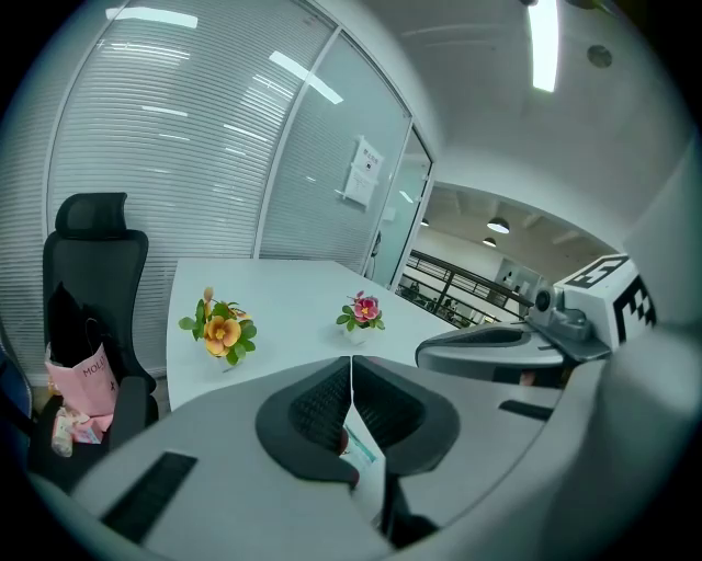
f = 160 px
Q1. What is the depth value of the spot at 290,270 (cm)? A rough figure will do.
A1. 84 centimetres

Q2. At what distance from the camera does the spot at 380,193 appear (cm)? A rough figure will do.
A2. 140 centimetres

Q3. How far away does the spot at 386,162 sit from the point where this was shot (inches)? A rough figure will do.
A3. 51 inches

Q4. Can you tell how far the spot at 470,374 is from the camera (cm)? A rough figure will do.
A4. 8 centimetres

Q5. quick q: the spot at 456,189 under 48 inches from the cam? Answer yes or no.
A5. no

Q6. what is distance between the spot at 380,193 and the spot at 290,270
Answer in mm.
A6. 1096 millimetres

